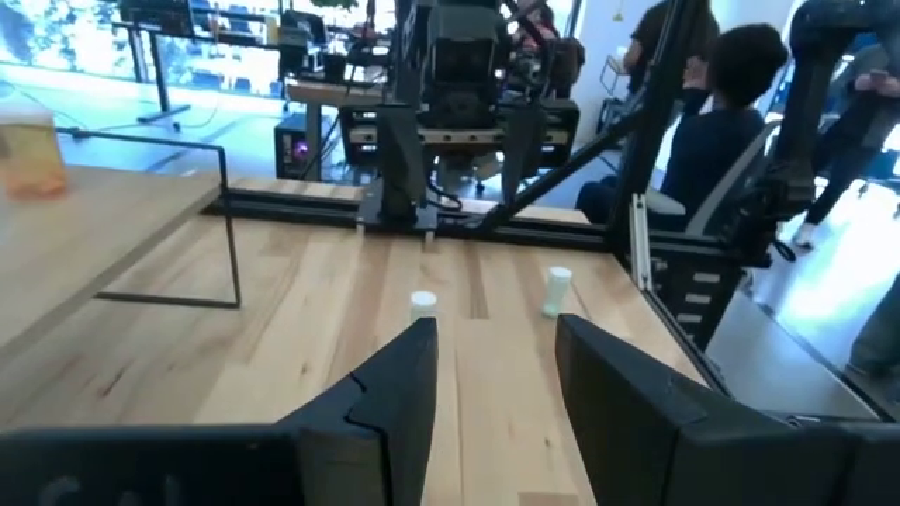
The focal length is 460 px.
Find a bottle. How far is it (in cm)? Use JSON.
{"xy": [33, 167], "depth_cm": 35.1}
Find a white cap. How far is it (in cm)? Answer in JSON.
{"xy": [560, 273], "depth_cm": 55.6}
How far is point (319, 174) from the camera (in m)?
2.174
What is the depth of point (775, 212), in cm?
74.2
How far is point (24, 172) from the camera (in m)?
0.349
